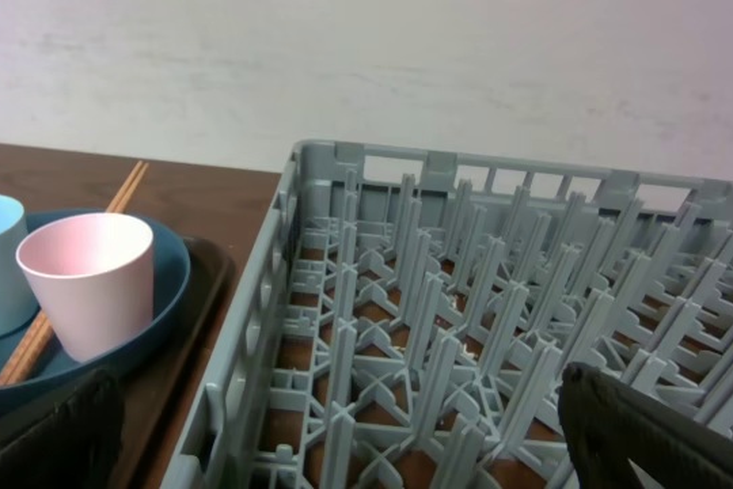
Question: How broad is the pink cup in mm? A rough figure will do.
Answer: 72 millimetres

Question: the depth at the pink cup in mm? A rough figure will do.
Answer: 306 millimetres

